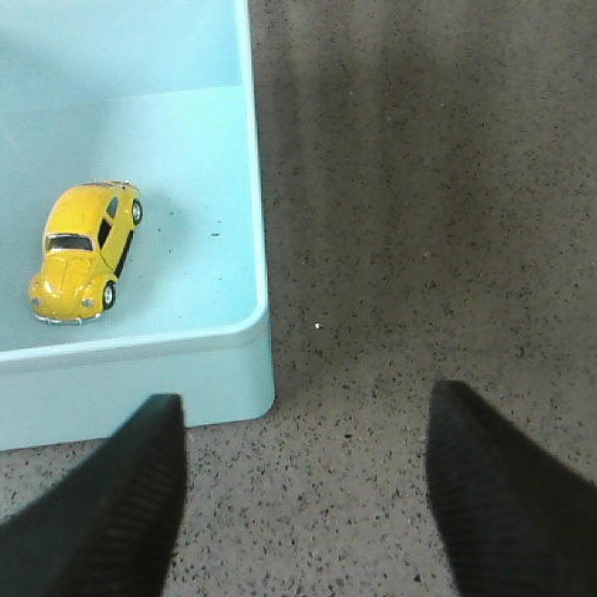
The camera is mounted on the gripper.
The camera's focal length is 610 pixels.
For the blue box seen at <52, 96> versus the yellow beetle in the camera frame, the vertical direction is up.
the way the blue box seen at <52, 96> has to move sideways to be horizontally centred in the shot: right.
